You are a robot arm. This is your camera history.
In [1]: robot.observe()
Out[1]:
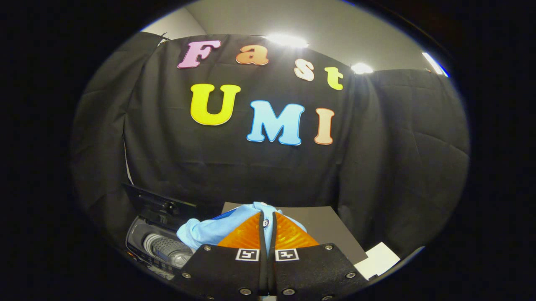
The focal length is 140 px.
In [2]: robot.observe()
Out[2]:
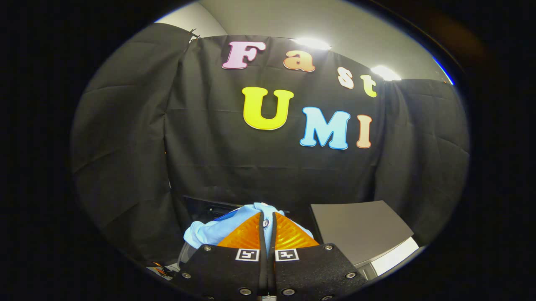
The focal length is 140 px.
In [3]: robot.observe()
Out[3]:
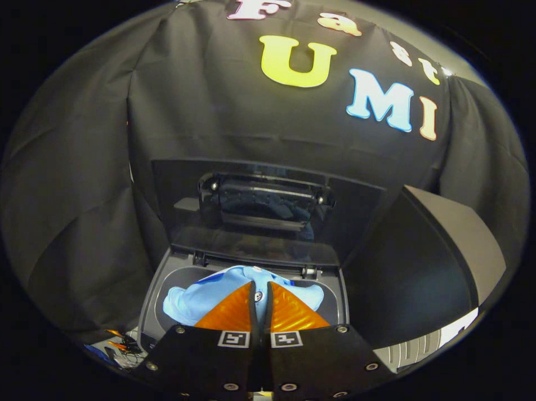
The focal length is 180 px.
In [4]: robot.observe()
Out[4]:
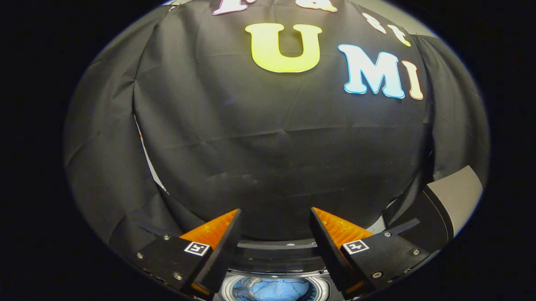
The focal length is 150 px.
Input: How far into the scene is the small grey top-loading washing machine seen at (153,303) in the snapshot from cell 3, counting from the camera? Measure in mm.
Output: 219
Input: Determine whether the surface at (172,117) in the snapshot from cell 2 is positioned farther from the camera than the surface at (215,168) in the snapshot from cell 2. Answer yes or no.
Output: no
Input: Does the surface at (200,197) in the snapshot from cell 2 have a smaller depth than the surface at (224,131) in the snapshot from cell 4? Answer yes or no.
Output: no
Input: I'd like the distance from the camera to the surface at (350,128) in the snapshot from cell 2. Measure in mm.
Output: 883
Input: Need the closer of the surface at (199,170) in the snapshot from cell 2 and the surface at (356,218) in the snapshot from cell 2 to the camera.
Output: surface at (356,218) in the snapshot from cell 2
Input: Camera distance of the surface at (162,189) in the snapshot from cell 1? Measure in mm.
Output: 720
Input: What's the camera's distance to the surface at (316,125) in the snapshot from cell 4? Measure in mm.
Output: 569
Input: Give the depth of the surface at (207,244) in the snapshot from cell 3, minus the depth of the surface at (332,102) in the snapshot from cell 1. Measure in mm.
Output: -597
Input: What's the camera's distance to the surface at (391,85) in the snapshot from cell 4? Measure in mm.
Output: 449
